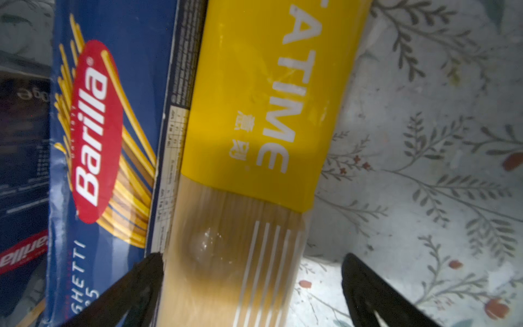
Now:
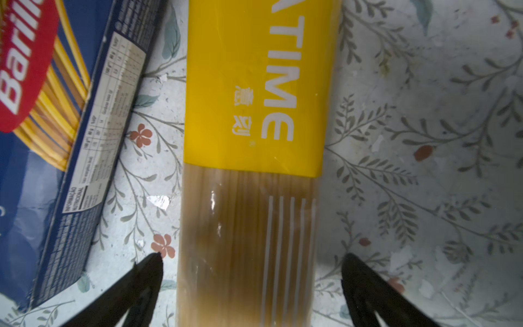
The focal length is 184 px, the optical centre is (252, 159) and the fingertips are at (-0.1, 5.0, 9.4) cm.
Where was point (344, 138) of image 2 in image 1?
[416, 159]
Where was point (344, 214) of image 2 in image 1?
[427, 238]
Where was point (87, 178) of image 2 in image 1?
[162, 247]
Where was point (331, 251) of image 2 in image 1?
[418, 278]
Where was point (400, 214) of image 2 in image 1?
[494, 230]
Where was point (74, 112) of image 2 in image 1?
[146, 191]
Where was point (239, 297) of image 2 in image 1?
out of view
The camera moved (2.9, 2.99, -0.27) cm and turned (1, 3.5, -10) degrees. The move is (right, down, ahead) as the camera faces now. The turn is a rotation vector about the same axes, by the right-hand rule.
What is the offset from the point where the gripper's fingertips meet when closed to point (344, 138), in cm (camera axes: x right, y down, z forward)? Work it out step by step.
Match in image 1: (416, 159)
Lens distortion: small
With the camera's turn undone = (416, 159) rotated by (-1, -3.5, 10) degrees = (395, 188)
Parallax in x = 395 - 344 = 51 px
Pixels from centre = 395 - 252 = 143 px
Depth = (focal length × move right - pixels from centre × move ahead) / parallax = (184 × 2.9 - 143 × (-0.27)) / 51 = (533.6 - (-38.61)) / 51 = 572.21 / 51 = 11.2 cm
Right of the camera = (x - centre x) × depth / focal length = (344 - 252) × 11.2 / 184 = 5.6 cm
Down from the camera = (y - centre y) × depth / focal length = (138 - 159) × 11.2 / 184 = -1.3 cm
From the fingertips = (right, down, depth) - fingertips = (5.6, -1.3, 11.2) - (-0.1, 5.0, 9.4) = (5.7, -6.3, 1.8) cm
Between the fingers? no
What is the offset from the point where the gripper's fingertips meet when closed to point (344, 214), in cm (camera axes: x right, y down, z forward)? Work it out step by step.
Match in image 1: (427, 238)
Lens distortion: small
With the camera's turn undone = (427, 238) rotated by (-1, -3.5, 10) degrees = (393, 265)
Parallax in y = 265 - 214 = 51 px
Pixels from centre = 265 - 159 = 106 px
Depth = (focal length × move down - pixels from centre × move ahead) / parallax = (184 × 2.99 - 106 × (-0.27)) / 51 = (550.16 - (-28.62)) / 51 = 578.78 / 51 = 11.3 cm
Right of the camera ≈ 5.7 cm
Down from the camera ≈ 3.2 cm
From the fingertips = (right, down, depth) - fingertips = (5.7, 3.2, 11.3) - (-0.1, 5.0, 9.4) = (5.8, -1.8, 1.9) cm
Between the fingers? no
